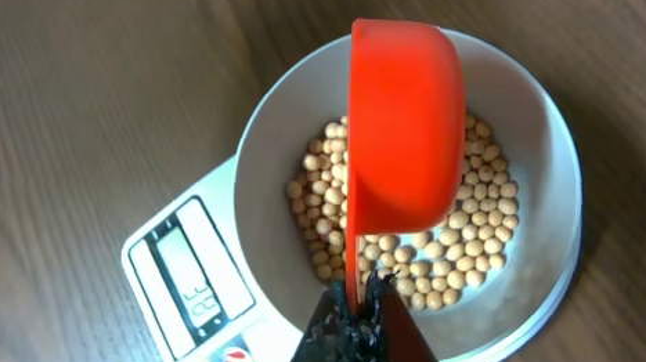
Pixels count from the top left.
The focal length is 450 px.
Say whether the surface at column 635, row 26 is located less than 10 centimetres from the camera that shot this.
no
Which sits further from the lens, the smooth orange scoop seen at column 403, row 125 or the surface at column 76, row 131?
the surface at column 76, row 131
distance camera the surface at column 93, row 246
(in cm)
28.1 centimetres
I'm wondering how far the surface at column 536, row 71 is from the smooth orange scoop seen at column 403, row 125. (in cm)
16.7 centimetres
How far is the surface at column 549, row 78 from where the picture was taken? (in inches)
9.0 inches
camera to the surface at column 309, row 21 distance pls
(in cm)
27.4 centimetres
